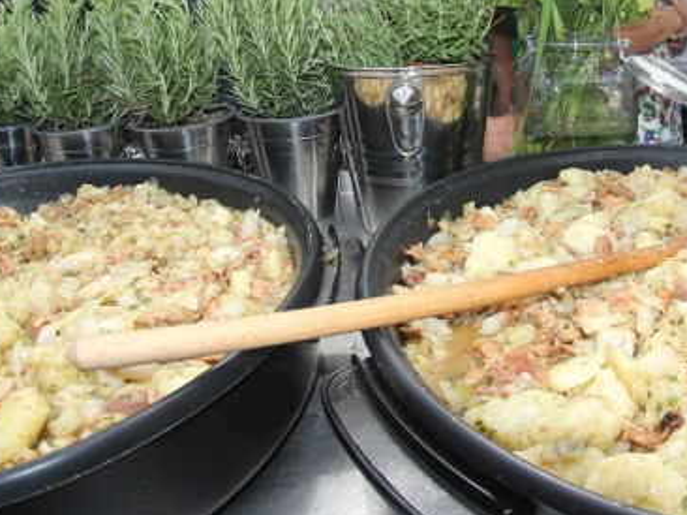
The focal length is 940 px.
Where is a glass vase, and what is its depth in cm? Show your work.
Pixel: (575, 96)
Edge pixels: (517, 104), (637, 87)
Size in pixels = √((637 − 517)² + (104 − 87)²) = 121 px
True size ≈ 16.8 cm
Distance from the camera = focal length × true size ÷ size in pixels = 940 × 16.8 ÷ 121 = 130.5 cm
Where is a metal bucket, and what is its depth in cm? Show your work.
Pixel: (410, 128)
Edge pixels: (355, 183), (487, 62)
Size in pixels = √((487 − 355)² + (183 − 62)²) = 179 px
True size ≈ 22.8 cm
Distance from the camera = focal length × true size ÷ size in pixels = 940 × 22.8 ÷ 179 = 119.7 cm
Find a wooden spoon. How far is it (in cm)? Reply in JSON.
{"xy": [387, 305], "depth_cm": 84.3}
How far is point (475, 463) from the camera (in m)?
0.71
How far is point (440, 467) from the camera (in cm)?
72.7
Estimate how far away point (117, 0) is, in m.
1.31
